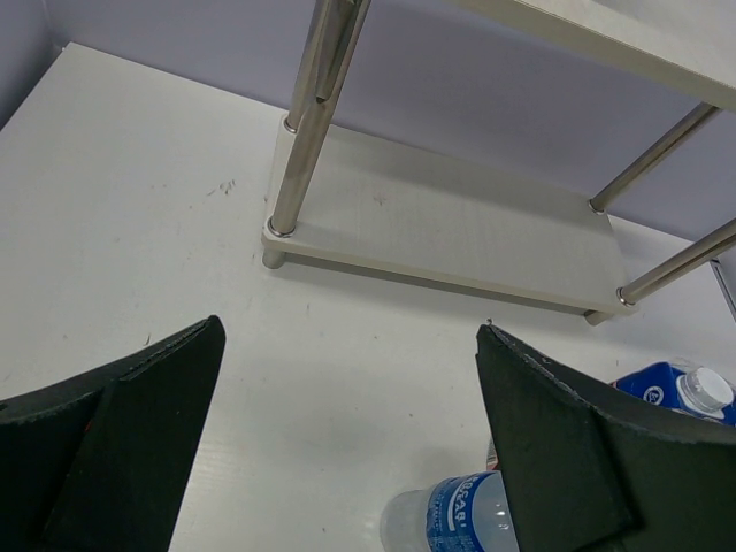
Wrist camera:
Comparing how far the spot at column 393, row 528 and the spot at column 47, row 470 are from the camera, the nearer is the spot at column 47, row 470.
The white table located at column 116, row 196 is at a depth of 50 cm.
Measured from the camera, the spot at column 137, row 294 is 45 cm away.
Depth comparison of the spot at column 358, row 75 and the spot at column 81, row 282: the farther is the spot at column 358, row 75.
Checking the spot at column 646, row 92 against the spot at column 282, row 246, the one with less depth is the spot at column 282, row 246.
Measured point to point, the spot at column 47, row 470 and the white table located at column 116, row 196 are 50 cm apart.
